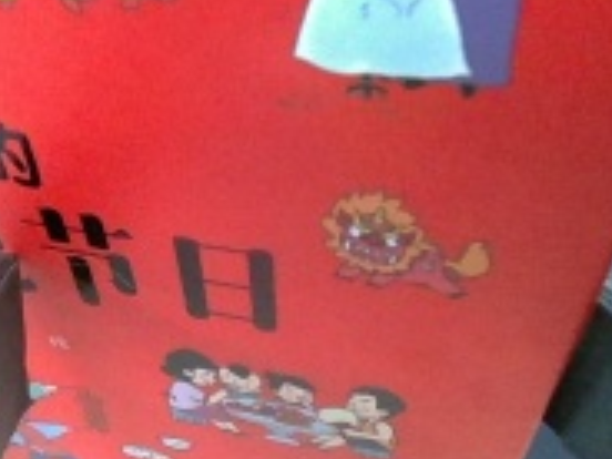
**Question:** If I drew a straight line from the point at (x=157, y=264) to the point at (x=167, y=420), how long would it be, in meters? Return JSON.
**Answer:** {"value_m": 0.042}

**Question:** I want to know how far the point at (x=537, y=417) is from the camera. I need it in meters. Return JSON.
**Answer:** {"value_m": 0.090}

**Question:** Tell me if the point at (x=161, y=141) is farther away than the point at (x=167, y=420). Return JSON.
**Answer:** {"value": false}

**Question:** Estimate the distance between the camera and the point at (x=157, y=264). I need it in meters. Return JSON.
**Answer:** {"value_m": 0.084}

**Question:** What distance is the point at (x=8, y=201) from the camera at, in meters? Return JSON.
**Answer:** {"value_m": 0.082}

**Question:** Need depth of the point at (x=497, y=387) from the camera. I need it in meters. Return JSON.
**Answer:** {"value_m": 0.088}

**Question:** What's the depth to the point at (x=254, y=197), in meters? Return JSON.
**Answer:** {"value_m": 0.074}

